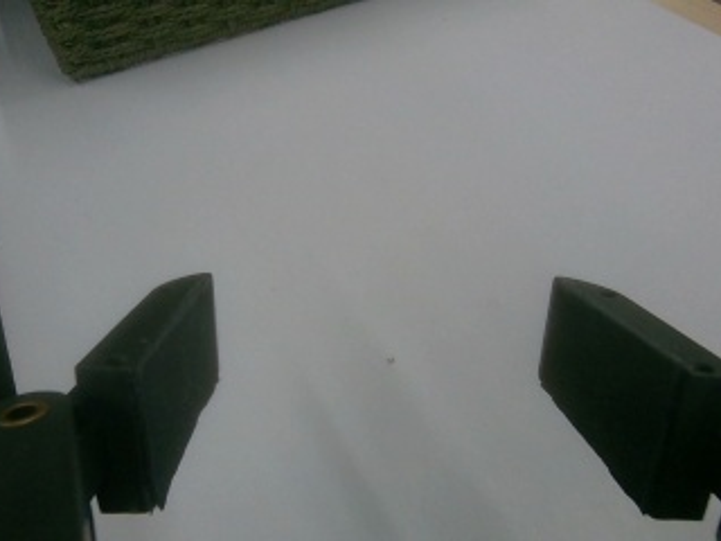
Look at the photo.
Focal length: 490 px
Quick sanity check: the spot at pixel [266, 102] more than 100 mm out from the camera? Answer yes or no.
Yes
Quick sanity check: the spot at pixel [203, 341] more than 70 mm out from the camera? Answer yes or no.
Yes
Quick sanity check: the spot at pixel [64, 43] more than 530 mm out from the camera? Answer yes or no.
No
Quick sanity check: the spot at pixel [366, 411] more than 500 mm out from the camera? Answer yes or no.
No
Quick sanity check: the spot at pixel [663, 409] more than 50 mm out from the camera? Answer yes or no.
Yes
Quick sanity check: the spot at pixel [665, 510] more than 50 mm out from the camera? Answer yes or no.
Yes
